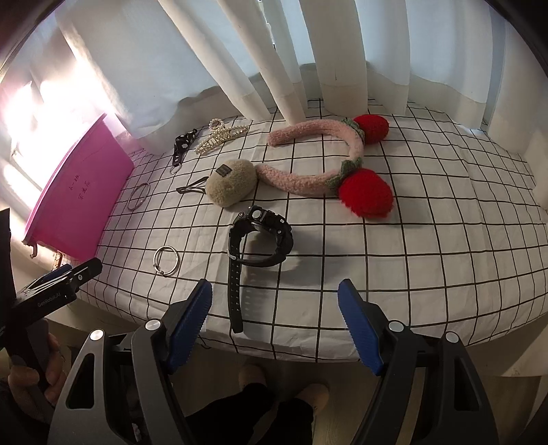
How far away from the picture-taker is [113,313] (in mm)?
287

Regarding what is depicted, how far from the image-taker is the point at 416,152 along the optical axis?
0.840 ft

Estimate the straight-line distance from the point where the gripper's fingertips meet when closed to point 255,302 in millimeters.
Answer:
102

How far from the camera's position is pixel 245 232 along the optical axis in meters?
0.25

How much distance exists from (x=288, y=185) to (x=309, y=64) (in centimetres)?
28.4

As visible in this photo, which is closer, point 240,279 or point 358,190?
point 358,190

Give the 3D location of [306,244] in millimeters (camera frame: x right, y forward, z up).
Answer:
(36, 237, -15)

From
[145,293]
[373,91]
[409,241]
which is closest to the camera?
[409,241]

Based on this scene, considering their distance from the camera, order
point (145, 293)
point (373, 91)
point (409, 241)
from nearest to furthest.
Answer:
point (409, 241), point (145, 293), point (373, 91)

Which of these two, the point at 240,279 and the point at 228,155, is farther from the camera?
the point at 228,155

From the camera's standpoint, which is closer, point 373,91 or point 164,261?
point 164,261

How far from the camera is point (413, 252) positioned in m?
0.20

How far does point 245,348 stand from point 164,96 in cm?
52.5

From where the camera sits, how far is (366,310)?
3.27 inches

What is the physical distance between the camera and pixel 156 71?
0.31 meters

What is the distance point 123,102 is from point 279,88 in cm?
34.8

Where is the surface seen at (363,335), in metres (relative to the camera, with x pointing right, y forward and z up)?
(0.038, 0.076, -0.044)

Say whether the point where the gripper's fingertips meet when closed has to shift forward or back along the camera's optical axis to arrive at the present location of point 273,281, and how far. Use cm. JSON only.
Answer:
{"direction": "forward", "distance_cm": 9.8}

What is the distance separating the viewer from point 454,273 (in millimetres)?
168

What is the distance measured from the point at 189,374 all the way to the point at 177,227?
3.285 ft

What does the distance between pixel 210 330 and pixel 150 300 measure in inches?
4.43

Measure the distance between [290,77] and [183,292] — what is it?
0.38 m

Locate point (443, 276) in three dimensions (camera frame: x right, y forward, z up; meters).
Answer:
(0.184, 0.172, -0.049)

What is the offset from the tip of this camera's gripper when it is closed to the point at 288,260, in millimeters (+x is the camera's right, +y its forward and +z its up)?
(14, 104, 5)

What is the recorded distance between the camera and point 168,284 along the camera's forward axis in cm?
26.0

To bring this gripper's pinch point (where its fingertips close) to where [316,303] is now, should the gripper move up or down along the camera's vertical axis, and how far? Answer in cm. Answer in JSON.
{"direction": "down", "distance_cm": 3.6}

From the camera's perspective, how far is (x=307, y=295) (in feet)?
0.69
